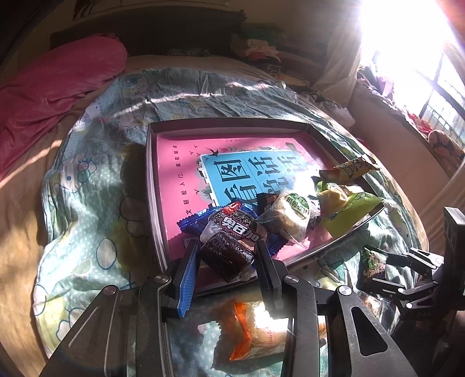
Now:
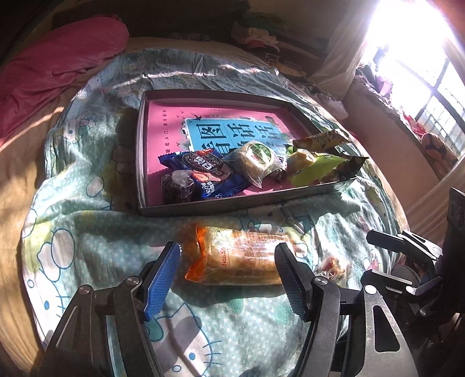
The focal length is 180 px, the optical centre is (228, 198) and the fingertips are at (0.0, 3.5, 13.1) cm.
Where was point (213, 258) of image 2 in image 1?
[259, 340]
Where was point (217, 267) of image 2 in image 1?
[263, 346]
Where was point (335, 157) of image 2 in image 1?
[370, 196]
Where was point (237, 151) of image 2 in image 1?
[274, 209]
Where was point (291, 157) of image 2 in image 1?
[322, 195]
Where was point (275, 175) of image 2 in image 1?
[310, 223]
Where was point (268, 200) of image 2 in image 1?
[306, 258]
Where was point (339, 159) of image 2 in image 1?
[375, 199]
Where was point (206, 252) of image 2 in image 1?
[251, 334]
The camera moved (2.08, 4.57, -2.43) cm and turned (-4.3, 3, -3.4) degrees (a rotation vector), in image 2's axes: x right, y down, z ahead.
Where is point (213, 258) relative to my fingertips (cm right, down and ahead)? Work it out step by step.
Match in image 1: (259, 340)
Lens distortion: too large to triangulate
Estimated depth ≈ 12.3 cm
Right of the camera ≈ -1.1 cm
Down from the camera ≈ 4.3 cm
From the fingertips = (right, down, depth) − fingertips = (-1.1, 4.3, 12.3) − (0.0, 3.5, 13.1) = (-1.1, 0.8, -0.8) cm
If I closed now, would that point be between the fingertips? yes
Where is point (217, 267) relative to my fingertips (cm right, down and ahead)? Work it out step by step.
Match in image 1: (263, 346)
Lens distortion: too large to triangulate
Estimated depth ≈ 12.3 cm
Right of the camera ≈ -0.8 cm
Down from the camera ≈ 5.0 cm
From the fingertips = (right, down, depth) − fingertips = (-0.8, 5.0, 12.3) − (0.0, 3.5, 13.1) = (-0.8, 1.5, -0.8) cm
If I closed now, would that point be between the fingertips? maybe
